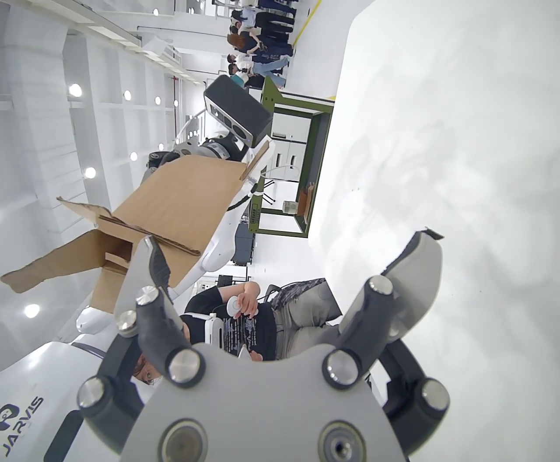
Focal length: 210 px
(1) depth from camera for the spot at <151, 95>
Reply in plain English.
Solution: The camera is 17.7 feet from the spot at <151, 95>.
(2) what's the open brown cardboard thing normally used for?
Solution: packing, storing or shipping things
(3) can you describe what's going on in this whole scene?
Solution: it's a sideways view past a grey two-fingered gripper in a bright white indoor space, with a robot arm and an open cardboard box on the left. a person in a dark top and grey pants is holding a white device, and a green-framed structure stands farther back. a group of people can be seen in the distance near the top.
(4) Depth estimate for the green-framed workbench @ <320, 130>, please. Reply in plain English.
Solution: 3.8 feet from the camera.
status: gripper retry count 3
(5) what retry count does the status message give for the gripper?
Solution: 3 retries
(6) What's the camera depth reading for the spot at <148, 21>? Reply in plain English.
Solution: Its depth is about 13.9 feet.
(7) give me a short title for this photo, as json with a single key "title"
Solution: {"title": "Robot Gripper View of a Bright White Workspace"}
